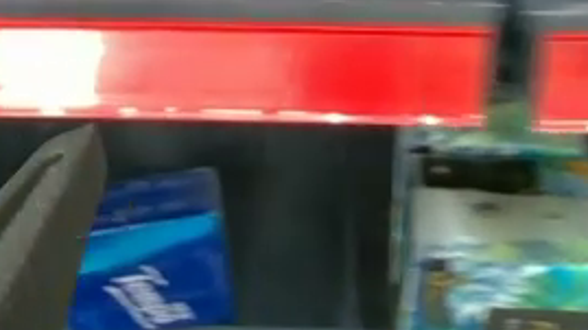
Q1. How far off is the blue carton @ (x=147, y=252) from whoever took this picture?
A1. Looks like 57.5 cm.

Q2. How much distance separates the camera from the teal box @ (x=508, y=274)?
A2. Close to 47.6 cm.

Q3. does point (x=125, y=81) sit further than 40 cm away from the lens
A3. no

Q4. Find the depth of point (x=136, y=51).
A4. It's roughly 29.2 cm from the lens.

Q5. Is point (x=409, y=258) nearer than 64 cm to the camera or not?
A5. yes

